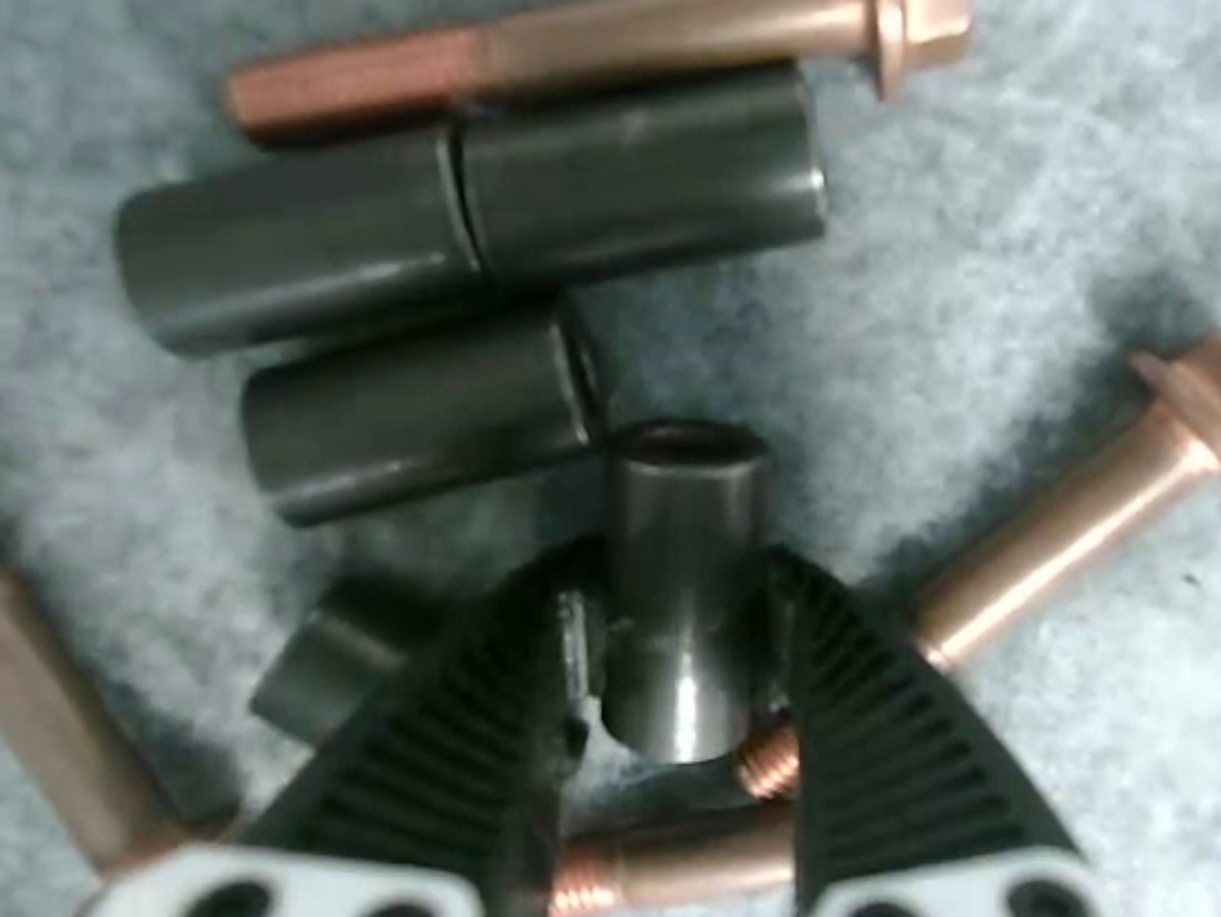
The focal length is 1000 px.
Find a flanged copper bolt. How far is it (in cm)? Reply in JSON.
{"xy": [600, 32], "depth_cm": 9.4}
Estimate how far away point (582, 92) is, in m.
0.097
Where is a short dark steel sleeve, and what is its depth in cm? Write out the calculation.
Pixel: (682, 498)
Edge pixels: (685, 420), (685, 762)
Apparent size = 762 - 420 = 342 px
Physical size ≈ 3.5 cm
Distance from the camera = focal length * physical size / apparent size = 1000 * 3.5 / 342 = 10.2 cm
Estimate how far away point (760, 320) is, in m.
0.110
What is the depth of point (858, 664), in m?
0.097
